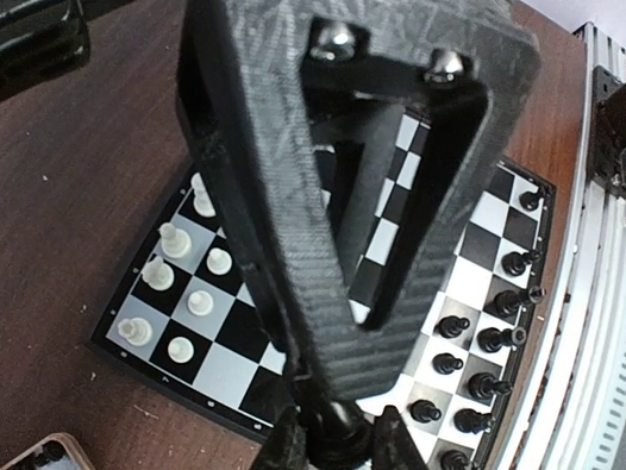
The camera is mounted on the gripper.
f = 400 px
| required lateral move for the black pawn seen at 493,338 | right |
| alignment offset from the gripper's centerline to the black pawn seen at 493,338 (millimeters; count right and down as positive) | [107, 96] |
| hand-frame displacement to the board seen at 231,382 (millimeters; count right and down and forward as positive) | [-66, 99, 100] |
